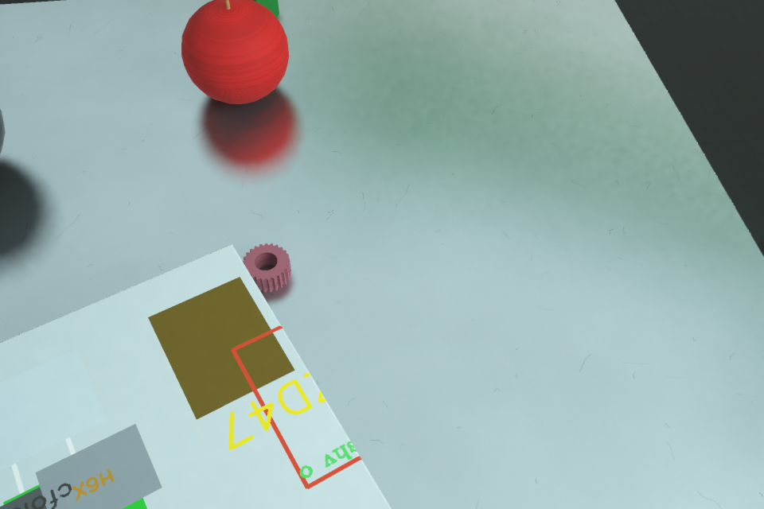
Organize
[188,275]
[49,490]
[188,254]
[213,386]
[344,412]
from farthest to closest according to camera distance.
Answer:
[188,254], [344,412], [188,275], [213,386], [49,490]

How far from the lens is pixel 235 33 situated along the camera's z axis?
416mm

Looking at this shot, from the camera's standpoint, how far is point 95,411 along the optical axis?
0.880 feet

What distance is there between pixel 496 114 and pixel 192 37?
0.623ft

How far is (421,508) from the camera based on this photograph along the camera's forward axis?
30.5 centimetres

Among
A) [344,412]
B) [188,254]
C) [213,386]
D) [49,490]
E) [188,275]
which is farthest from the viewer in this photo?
[188,254]

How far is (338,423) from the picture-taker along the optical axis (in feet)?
0.875

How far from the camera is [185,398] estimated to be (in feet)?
0.893

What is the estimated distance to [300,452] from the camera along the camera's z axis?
25.9cm

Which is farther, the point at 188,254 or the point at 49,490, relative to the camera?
the point at 188,254

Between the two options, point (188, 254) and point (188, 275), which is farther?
point (188, 254)

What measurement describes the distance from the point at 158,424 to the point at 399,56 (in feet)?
1.038

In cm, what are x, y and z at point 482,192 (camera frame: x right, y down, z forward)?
(5.8, -3.5, 41.7)

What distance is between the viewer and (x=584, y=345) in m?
0.355

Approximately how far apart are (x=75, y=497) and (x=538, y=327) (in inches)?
8.65

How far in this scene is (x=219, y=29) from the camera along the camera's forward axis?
416mm

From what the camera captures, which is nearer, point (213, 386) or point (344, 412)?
point (213, 386)

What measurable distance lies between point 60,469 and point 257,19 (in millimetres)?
275

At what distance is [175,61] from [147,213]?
0.136m

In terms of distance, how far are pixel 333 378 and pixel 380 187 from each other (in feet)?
0.412

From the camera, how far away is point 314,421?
0.267 meters

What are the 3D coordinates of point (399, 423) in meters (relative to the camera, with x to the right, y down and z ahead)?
(0.008, 0.077, 0.328)

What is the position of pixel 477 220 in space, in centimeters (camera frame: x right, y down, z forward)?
(5.3, -1.9, 40.4)
